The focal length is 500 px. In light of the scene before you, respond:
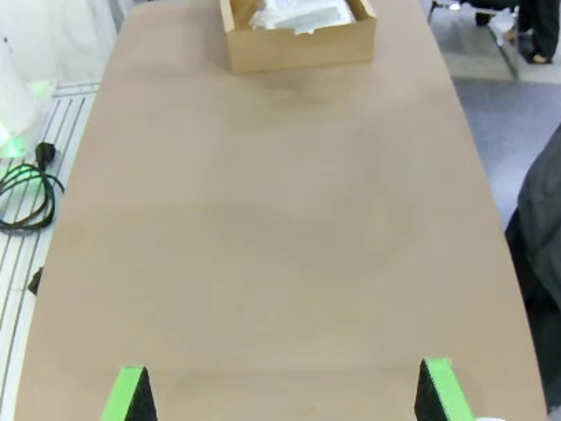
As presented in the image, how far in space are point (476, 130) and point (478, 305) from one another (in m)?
1.63

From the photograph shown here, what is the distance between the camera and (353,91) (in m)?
0.77

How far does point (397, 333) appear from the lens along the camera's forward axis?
53.2 cm

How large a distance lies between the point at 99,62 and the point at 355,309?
1897 mm

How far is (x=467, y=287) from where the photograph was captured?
562 mm

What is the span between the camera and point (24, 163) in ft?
2.78

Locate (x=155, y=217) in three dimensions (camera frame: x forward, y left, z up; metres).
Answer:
(0.640, 0.163, -0.008)

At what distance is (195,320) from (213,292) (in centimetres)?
3.9

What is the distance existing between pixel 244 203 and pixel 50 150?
1.532 ft

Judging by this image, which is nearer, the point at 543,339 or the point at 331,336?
the point at 331,336

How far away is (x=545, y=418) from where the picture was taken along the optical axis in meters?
0.46

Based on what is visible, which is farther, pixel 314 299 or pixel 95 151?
pixel 95 151

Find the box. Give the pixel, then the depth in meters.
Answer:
(299, 18), 0.829 meters

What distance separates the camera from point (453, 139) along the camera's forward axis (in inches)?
27.80

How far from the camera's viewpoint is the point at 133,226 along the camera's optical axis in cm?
63.1

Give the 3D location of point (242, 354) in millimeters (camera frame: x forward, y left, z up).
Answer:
(524, 41, -155)

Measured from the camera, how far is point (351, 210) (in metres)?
0.63

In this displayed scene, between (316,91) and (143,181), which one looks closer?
(143,181)
